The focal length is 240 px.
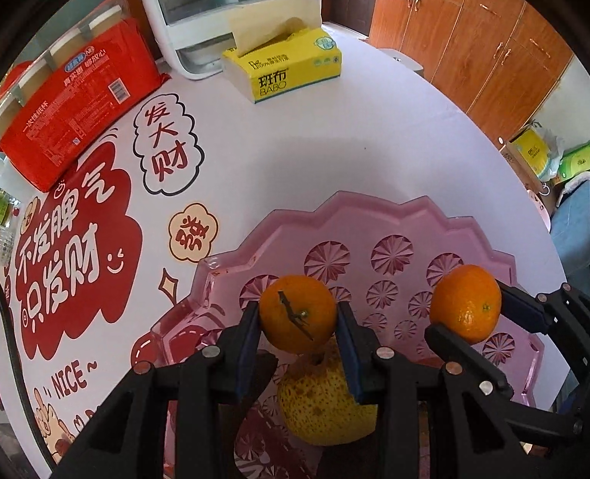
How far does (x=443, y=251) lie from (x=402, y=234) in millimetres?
33

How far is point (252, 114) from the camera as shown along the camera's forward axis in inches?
9.60

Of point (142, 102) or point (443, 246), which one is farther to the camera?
point (142, 102)

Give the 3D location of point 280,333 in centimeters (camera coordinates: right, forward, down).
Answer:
(-0.6, 9.7, 4.1)

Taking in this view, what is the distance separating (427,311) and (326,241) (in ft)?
0.31

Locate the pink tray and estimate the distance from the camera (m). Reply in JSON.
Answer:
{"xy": [372, 215], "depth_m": 0.128}

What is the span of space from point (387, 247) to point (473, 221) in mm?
62

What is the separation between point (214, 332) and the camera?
119 millimetres

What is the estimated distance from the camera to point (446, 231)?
12.6cm

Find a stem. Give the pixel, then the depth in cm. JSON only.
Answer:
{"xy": [298, 319], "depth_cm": 9.5}

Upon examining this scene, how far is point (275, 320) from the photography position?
0.10m

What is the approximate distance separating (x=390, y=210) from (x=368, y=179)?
0.313 feet

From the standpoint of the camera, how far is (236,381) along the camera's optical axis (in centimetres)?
6.5

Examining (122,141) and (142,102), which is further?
(142,102)

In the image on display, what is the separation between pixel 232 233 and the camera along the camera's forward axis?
193mm

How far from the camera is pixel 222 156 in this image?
22.3 cm

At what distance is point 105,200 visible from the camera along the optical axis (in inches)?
8.27

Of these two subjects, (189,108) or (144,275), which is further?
(189,108)

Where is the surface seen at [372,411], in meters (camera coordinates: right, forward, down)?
(0.039, 0.089, 0.085)
